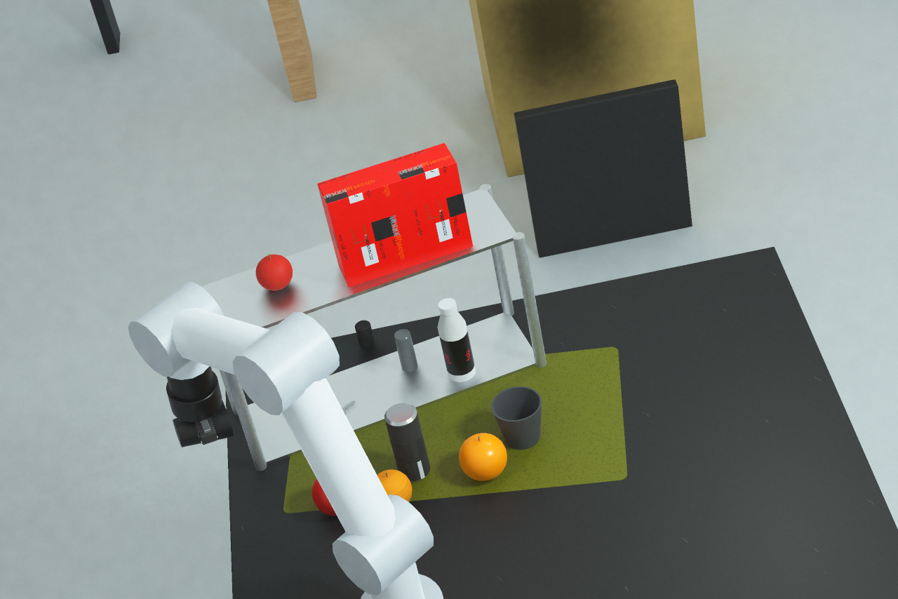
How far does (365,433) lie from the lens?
3.061 meters

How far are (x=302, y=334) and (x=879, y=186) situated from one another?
9.074 feet

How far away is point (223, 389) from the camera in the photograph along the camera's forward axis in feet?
15.307

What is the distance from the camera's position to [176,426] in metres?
2.836

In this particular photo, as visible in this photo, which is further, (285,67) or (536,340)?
(285,67)

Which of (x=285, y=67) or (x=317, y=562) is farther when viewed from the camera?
(x=285, y=67)

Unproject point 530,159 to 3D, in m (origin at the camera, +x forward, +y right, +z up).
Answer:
(4.663, 0.210, 0.360)

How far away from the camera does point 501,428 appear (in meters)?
2.948

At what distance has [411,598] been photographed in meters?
2.659

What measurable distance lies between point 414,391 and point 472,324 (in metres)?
0.190

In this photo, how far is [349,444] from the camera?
2537 millimetres

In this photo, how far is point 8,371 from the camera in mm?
4871

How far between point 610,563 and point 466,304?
6.777 ft

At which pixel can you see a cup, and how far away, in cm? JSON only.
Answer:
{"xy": [518, 416], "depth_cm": 300.0}

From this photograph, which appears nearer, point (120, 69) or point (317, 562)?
point (317, 562)

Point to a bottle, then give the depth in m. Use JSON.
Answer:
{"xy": [455, 342], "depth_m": 3.056}

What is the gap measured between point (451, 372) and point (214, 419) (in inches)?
18.16

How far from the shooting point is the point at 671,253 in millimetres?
4791

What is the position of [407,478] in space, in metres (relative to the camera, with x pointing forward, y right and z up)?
(2.894, -0.067, -0.286)
